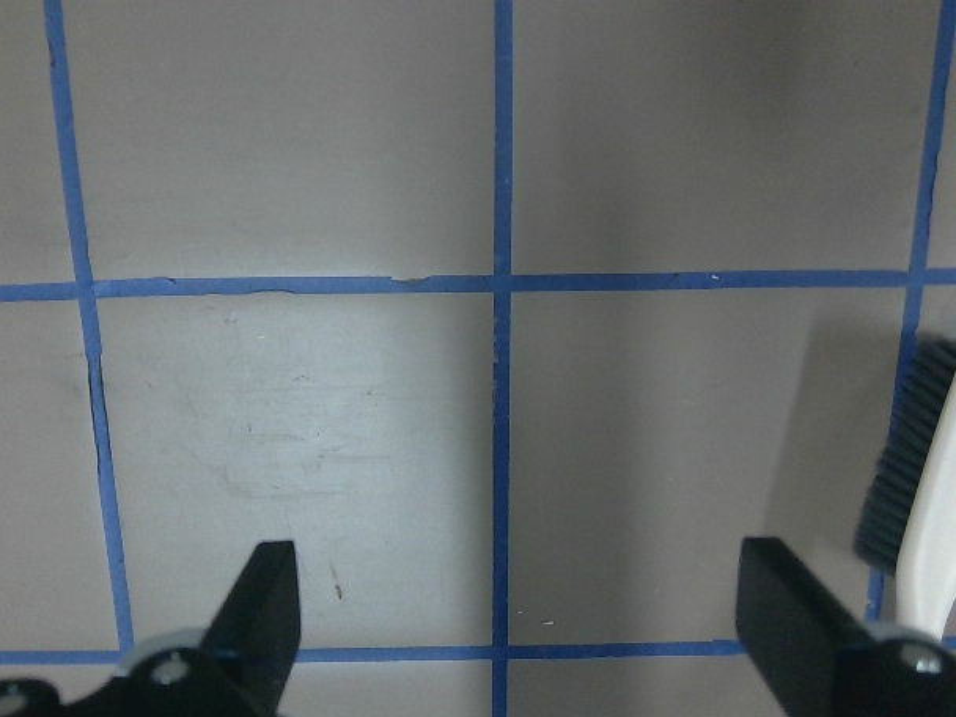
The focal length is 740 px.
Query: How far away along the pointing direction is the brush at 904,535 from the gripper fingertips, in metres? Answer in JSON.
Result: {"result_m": 0.245}
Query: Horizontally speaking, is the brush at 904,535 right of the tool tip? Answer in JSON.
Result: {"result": true}
